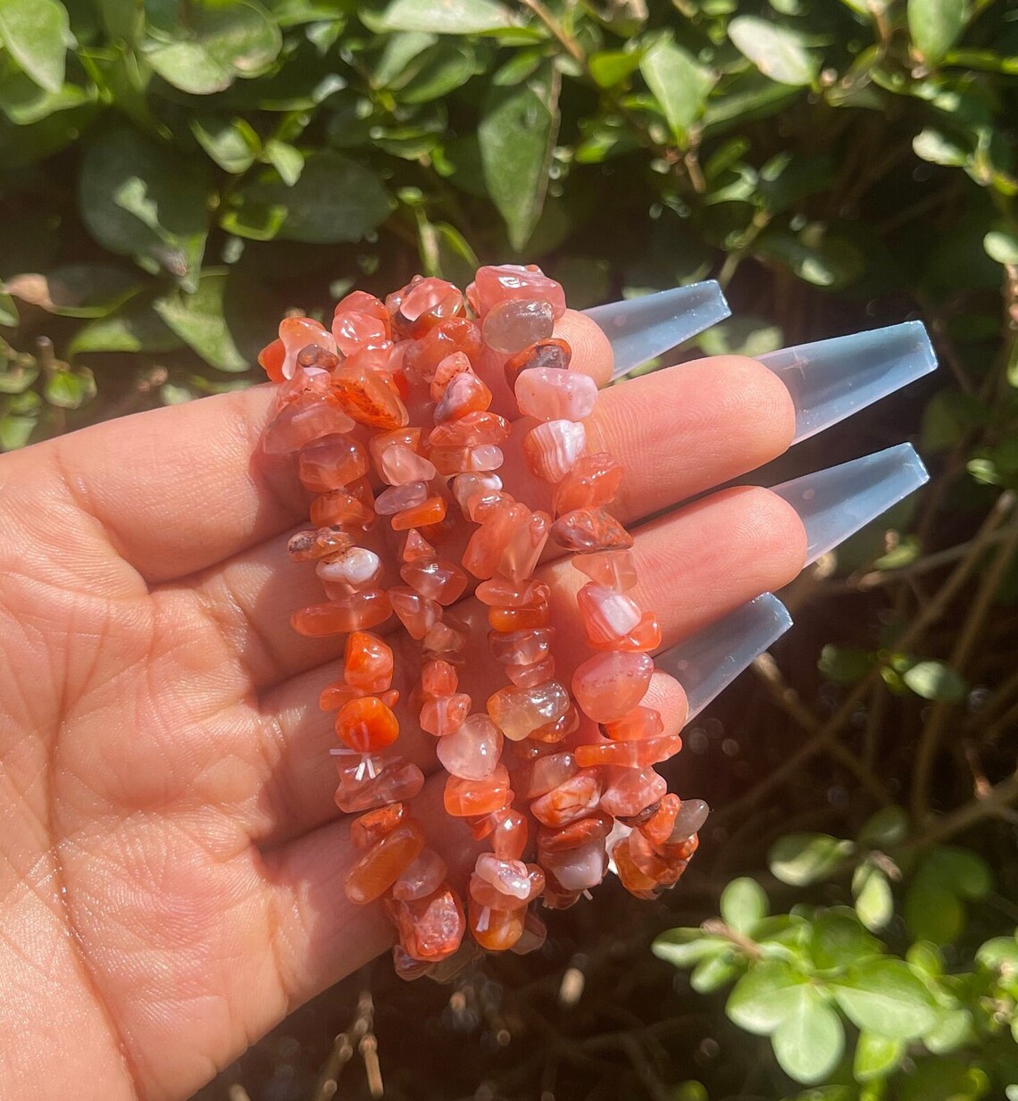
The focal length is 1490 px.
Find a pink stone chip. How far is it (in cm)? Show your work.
Position in the image: (514, 287)
Edge pixels: (468, 287), (563, 291)
Size in pixels = √((563 − 468)² + (291 − 287)²) = 95 px
Actual size ≈ 1.2 cm
Distance from the camera = focal length × actual size ÷ size in pixels = 1490 × 1.2 ÷ 95 = 18.8 cm
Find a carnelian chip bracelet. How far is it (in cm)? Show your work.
Position in the image: (435, 506)
Edge pixels: (413, 281), (539, 941)
Size in pixels = √((539 − 413)² + (941 − 281)²) = 672 px
Actual size ≈ 8.4 cm
Distance from the camera = focal length × actual size ÷ size in pixels = 1490 × 8.4 ÷ 672 = 18.6 cm
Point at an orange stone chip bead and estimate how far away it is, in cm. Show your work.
Position in the image: (377, 784)
Edge pixels: (336, 793), (422, 774)
Size in pixels = √((422 − 336)² + (793 − 774)²) = 88 px
Actual size ≈ 1.1 cm
Distance from the camera = focal length × actual size ÷ size in pixels = 1490 × 1.1 ÷ 88 = 18.6 cm
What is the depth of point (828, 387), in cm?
19.8
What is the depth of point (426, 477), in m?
0.186
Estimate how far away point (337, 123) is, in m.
0.189
